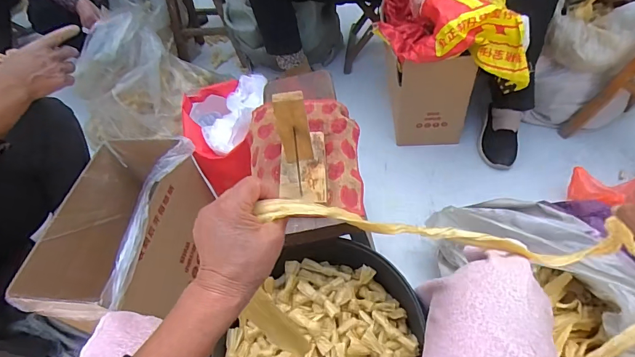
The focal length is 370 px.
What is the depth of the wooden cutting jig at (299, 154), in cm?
54.4
